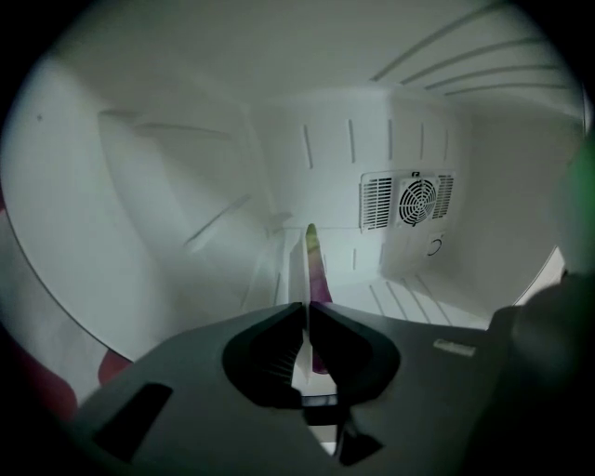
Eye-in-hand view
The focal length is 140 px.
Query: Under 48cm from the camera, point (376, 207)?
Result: yes
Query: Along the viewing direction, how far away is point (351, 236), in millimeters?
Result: Depth: 252mm.
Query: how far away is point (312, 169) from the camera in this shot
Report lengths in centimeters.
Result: I'd say 18.9cm.
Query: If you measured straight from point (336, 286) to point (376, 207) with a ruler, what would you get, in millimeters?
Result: Around 195mm.
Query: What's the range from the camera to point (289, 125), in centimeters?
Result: Depth: 15.7cm.
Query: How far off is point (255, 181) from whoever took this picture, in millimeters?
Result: 169mm or so.
